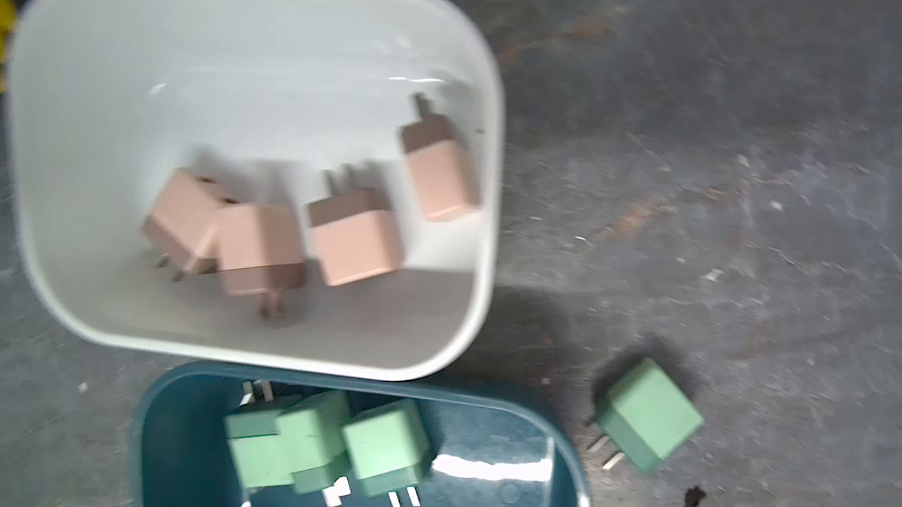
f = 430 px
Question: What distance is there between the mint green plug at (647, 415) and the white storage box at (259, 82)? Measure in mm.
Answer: It comes to 293 mm.

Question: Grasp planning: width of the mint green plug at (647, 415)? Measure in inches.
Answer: Probably around 1.8 in.

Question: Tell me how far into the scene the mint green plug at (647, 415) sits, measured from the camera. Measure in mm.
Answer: About 237 mm from the camera.

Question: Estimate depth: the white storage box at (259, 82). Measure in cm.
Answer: 26.1 cm.

